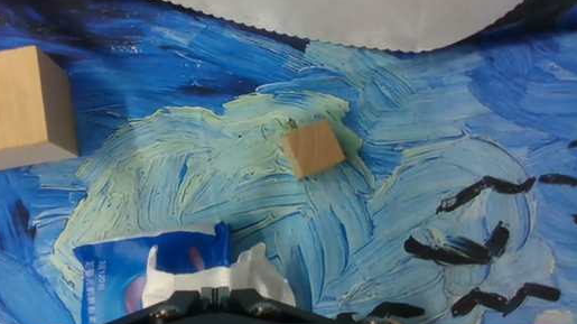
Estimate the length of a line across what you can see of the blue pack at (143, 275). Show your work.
Physical size ~ 8.5 cm
Endpoints: (84, 287), (231, 259)
Size in the image = sqrt((231 - 84)**2 + (287 - 259)**2) = 150 px
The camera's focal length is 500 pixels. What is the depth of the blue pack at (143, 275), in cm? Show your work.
Depth = focal length * physical size / size in the image = 500 * 8.5 / 150 = 28.3 cm
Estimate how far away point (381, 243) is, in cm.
33.4
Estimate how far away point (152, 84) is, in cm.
35.3
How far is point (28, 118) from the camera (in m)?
0.293
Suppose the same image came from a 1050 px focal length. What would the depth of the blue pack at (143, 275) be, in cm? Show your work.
Depth = focal length * physical size / size in the image = 1050 * 8.5 / 150 = 59.5 cm
